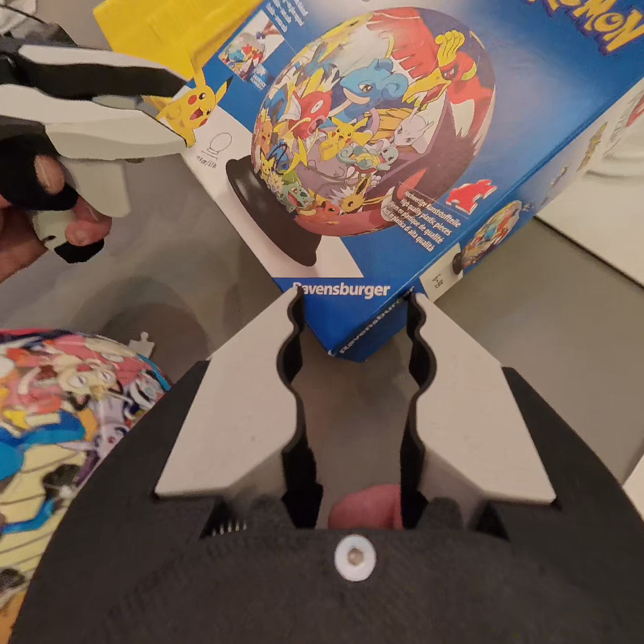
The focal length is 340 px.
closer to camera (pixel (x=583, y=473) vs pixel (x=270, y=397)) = pixel (x=583, y=473)
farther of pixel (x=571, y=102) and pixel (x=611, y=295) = pixel (x=611, y=295)
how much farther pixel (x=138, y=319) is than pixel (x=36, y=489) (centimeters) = 18
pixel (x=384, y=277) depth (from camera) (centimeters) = 14
